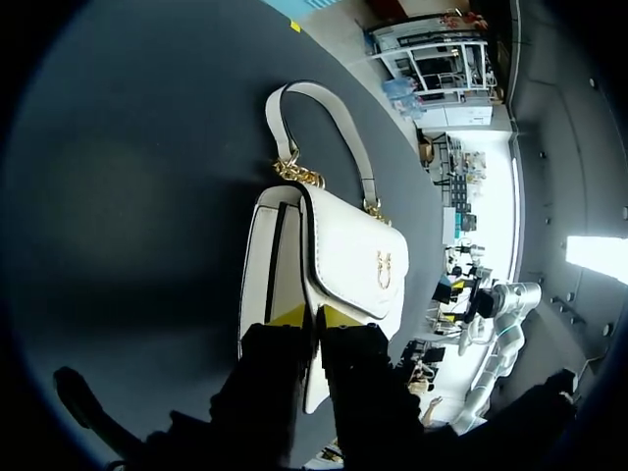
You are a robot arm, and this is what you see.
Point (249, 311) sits 12.9 cm from the camera.
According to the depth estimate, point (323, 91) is 17.4 cm from the camera.
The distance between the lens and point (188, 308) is 10.7 cm.
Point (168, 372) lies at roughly 8.9 cm from the camera.
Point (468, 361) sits 299.0 cm from the camera.
